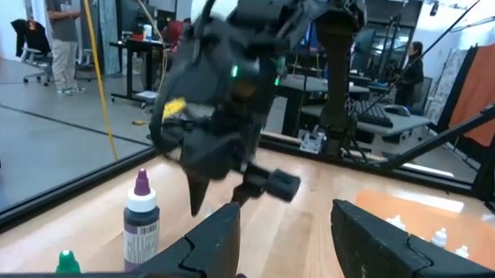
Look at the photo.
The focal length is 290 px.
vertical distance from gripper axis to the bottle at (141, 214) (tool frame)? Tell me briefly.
Roughly 9.0 centimetres down.
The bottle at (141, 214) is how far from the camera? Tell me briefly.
About 27.7 centimetres.
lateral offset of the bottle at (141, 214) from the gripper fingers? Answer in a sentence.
It comes to 12.3 centimetres left.
